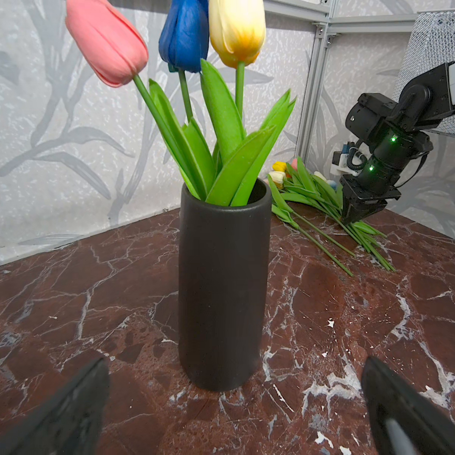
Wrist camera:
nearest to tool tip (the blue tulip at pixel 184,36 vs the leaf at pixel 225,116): leaf
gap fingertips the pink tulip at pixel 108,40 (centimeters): 17
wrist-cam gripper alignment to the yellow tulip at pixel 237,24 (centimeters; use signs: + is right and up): [0, 12]
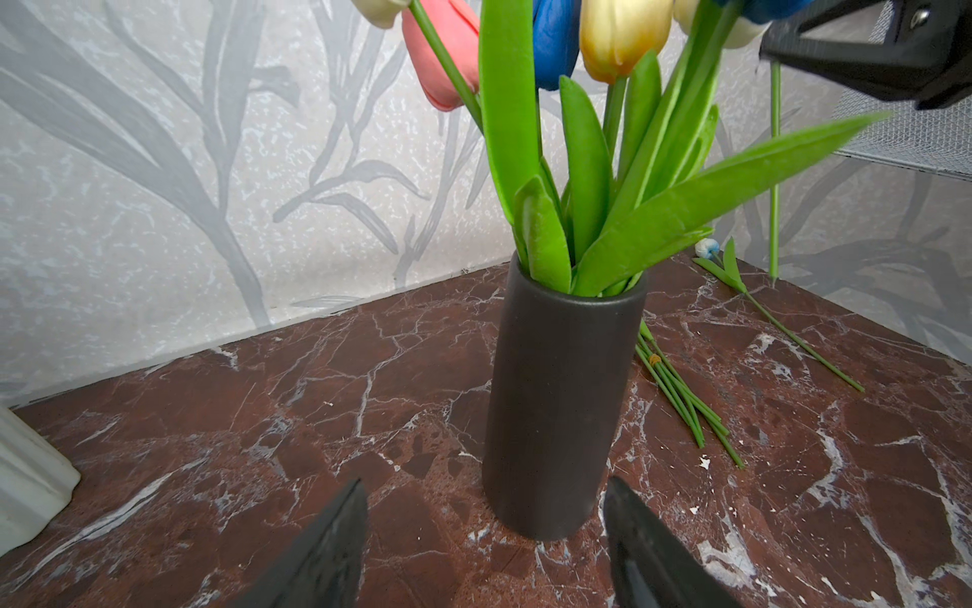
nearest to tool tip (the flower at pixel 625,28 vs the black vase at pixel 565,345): black vase
